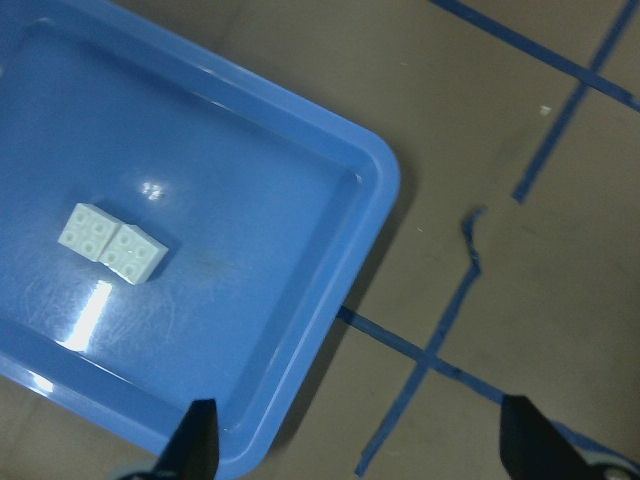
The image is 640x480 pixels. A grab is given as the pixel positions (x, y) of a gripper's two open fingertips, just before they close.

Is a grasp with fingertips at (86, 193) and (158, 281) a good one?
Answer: Yes

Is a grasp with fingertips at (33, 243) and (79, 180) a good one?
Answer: No

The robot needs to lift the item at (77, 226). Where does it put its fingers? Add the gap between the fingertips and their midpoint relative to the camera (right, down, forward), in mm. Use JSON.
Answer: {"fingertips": [[99, 275], [136, 209]], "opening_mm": 58, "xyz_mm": [-156, 2, 356]}

